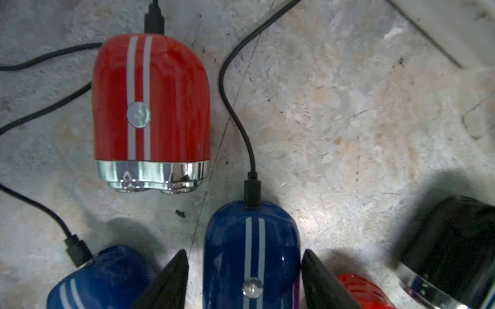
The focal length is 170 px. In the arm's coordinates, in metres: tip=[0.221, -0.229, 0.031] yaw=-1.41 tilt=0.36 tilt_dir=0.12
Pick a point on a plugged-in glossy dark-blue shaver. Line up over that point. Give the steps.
Plugged-in glossy dark-blue shaver: pixel (273, 240)
Going straight down, the gripper lands at: (244, 255)
Offset right in the picture ≈ 0.014 m
Offset up in the picture ≈ 0.013 m
Picture right, in the arm's axes = (cos(yaw), sin(yaw)) = (cos(-1.41), sin(-1.41)) = (0.160, -0.987)
Picture up, in the arm's axes = (-sin(yaw), cos(yaw)) = (0.987, 0.160)
Move = offset right × picture right + offset up × picture up = 0.014 × (0.160, -0.987) + 0.013 × (0.987, 0.160) = (0.015, -0.012) m
New position = tip + move = (0.221, -0.229) + (0.015, -0.012) = (0.236, -0.241) m
Length of the move = √(0.015² + (-0.012)²) = 0.019 m
Lined up to begin with (within 0.02 m)? 0.019 < 0.02, so yes
